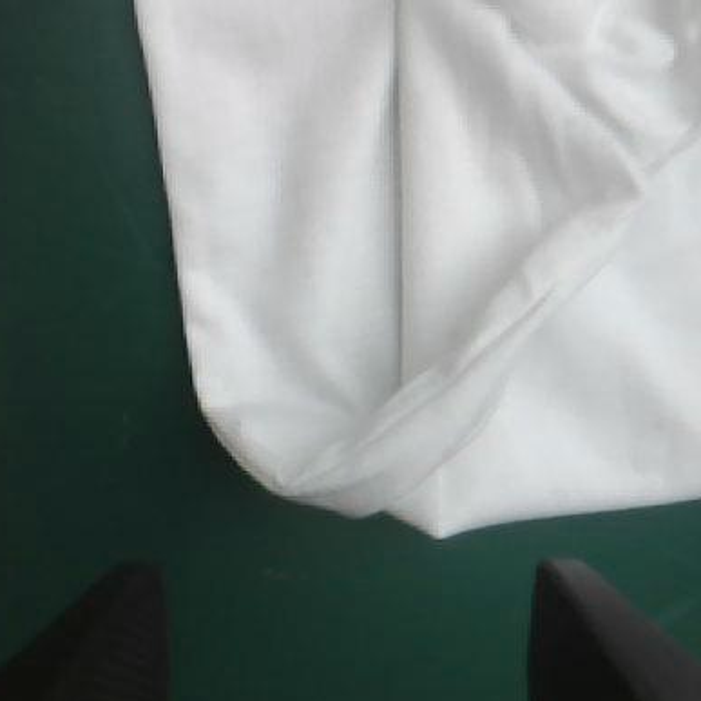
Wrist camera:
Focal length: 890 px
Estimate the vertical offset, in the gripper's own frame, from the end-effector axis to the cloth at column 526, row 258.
up by 28mm
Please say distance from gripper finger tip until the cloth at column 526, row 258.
about 111mm
